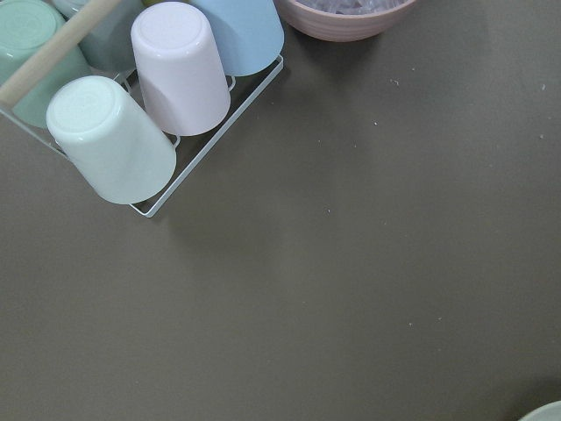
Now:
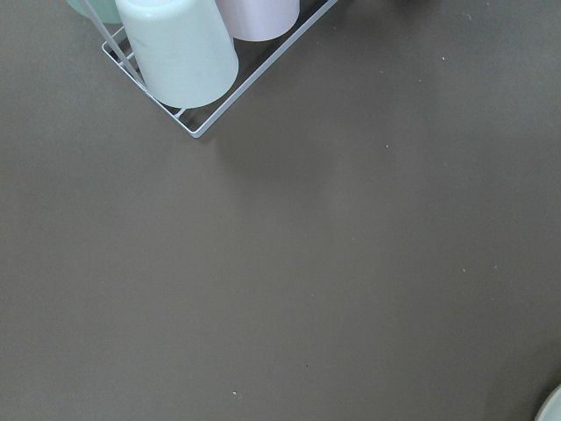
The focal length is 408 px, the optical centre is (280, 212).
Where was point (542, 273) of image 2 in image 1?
[484, 320]
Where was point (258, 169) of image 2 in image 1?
[209, 243]
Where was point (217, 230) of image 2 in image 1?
[174, 304]
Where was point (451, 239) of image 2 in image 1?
[396, 295]
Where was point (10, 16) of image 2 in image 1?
out of view
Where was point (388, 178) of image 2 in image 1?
[332, 241]
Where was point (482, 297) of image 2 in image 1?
[429, 349]
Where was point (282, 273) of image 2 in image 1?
[238, 341]
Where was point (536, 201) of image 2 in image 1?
[472, 251]
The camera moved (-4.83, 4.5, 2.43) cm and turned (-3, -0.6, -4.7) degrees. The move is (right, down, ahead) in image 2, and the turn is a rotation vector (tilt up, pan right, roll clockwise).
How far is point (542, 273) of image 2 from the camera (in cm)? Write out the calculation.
Match in image 1: (484, 320)
Lens distortion: small
Without the rotation = (484, 320) rotated by (3, 0.6, 4.7) degrees = (478, 314)
Disparity in x = 478 - 542 = -64 px
Pixels from centre = 478 - 280 = 198 px
Depth = (focal length · move right - pixels from centre · move ahead) / disparity = (408 · (-4.83) - 198 · 2.43) / (-64) = (-1970.64 - 481.14) / (-64) = -2451.78 / (-64) = 38.3 cm
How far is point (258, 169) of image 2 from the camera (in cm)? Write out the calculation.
Match in image 1: (209, 243)
Lens distortion: small
Without the rotation = (209, 243) rotated by (3, 0.6, 4.7) degrees = (212, 216)
Disparity in y = 216 - 169 = 47 px
Pixels from centre = 216 - 212 = 4 px
Depth = (focal length · move down - pixels from centre · move ahead) / disparity = (408 · 4.5 - 4 · 2.43) / 47 = (1836 - 9.72) / 47 = 1826.28 / 47 = 38.9 cm
